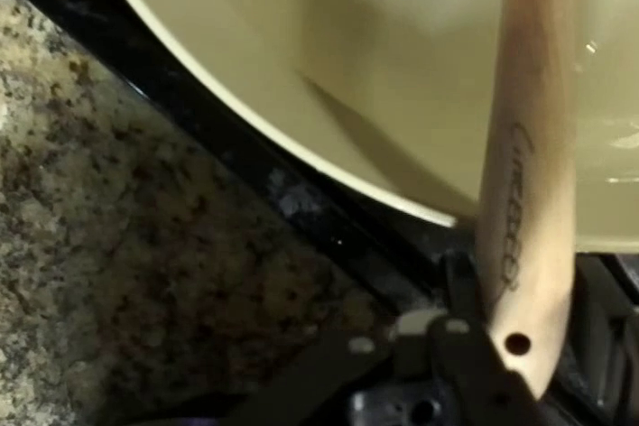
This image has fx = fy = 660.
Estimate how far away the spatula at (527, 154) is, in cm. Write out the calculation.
Physical size ≈ 2.0 cm
Opposite edges: (485, 153), (575, 156)
Size in pixels = sqrt((575 - 485)^2 + (156 - 153)^2) = 90 px
Distance = focal length * physical size / size in pixels = 660 * 2.0 / 90 = 14.7 cm
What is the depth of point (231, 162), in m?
0.231
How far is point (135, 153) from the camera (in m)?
0.301
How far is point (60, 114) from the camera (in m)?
0.299
